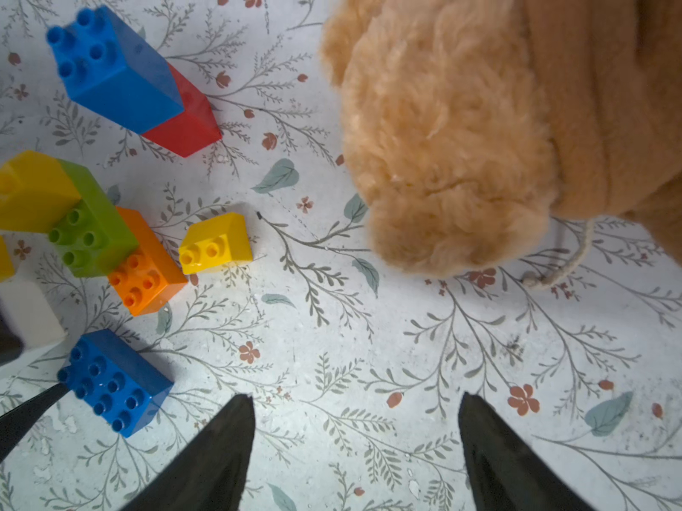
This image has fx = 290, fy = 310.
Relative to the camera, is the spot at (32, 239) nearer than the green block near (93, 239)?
no
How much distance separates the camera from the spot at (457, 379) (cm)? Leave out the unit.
18.0
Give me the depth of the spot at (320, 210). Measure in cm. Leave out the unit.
19.7
